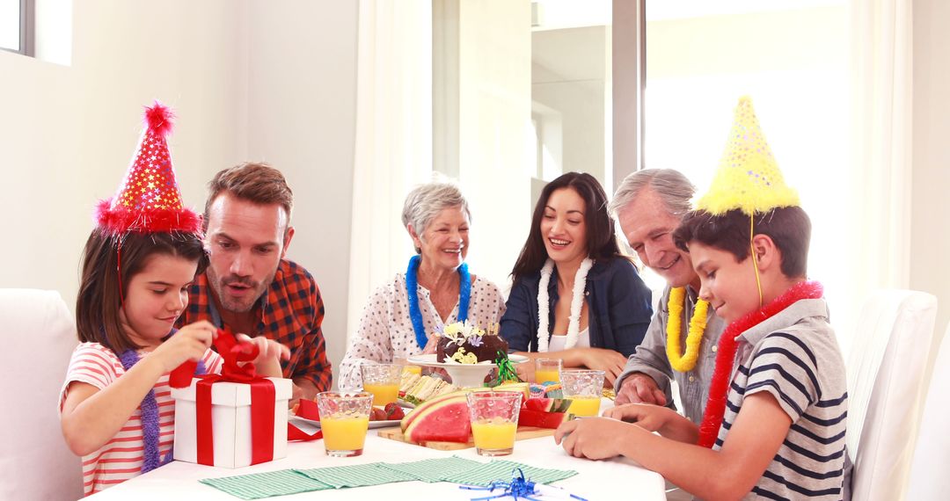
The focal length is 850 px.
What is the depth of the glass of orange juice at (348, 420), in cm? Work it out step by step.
Endpoints: (344, 393), (344, 457)
Actual span ≈ 10.6 cm
Span in pixels = 457 - 393 = 64 px
Depth = focal length · actual span / span in pixels = 850 · 10.6 / 64 = 140.8 cm
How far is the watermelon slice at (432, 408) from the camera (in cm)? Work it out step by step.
Endpoints: (401, 421), (466, 401)
Actual span ≈ 12.5 cm
Span in pixels = √((466 - 401)² + (421 - 401)²) = 68 px
Depth = focal length · actual span / span in pixels = 850 · 12.5 / 68 = 156.2 cm
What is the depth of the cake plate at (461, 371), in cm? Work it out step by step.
Endpoints: (407, 361), (529, 362)
Actual span ≈ 29.6 cm
Span in pixels = √((529 - 407)² + (362 - 361)²) = 122 px
Depth = focal length · actual span / span in pixels = 850 · 29.6 / 122 = 206.2 cm
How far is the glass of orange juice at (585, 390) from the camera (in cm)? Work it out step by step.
Endpoints: (581, 369), (581, 417)
Actual span ≈ 9.9 cm
Span in pixels = 417 - 369 = 48 px
Depth = focal length · actual span / span in pixels = 850 · 9.9 / 48 = 175.3 cm
